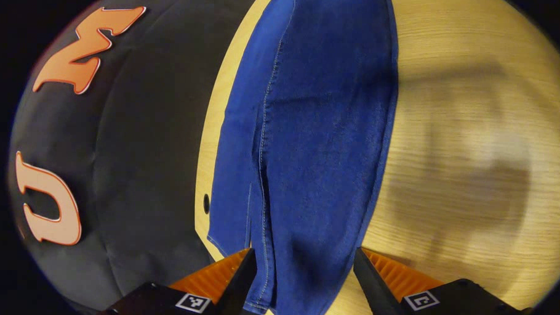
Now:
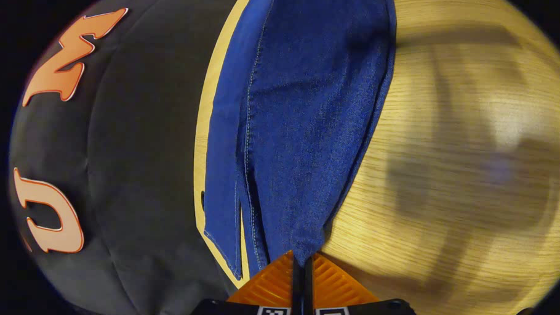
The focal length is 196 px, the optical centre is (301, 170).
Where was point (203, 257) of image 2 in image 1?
[200, 258]
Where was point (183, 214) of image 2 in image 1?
[183, 215]
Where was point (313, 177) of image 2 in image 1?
[315, 172]
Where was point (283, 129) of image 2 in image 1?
[292, 136]
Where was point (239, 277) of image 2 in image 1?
hidden
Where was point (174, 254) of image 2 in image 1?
[171, 254]
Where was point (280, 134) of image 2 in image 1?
[289, 140]
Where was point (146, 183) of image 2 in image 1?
[150, 183]
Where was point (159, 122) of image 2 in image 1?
[167, 126]
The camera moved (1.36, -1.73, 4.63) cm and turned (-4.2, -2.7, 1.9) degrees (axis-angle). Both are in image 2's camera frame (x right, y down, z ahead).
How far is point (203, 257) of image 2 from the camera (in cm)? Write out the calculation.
Match in image 1: (200, 258)
Lens distortion: too large to triangulate
Depth ~ 55.8 cm
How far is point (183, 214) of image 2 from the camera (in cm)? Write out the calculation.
Match in image 1: (183, 215)
Lens distortion: too large to triangulate
Depth ~ 50.8 cm
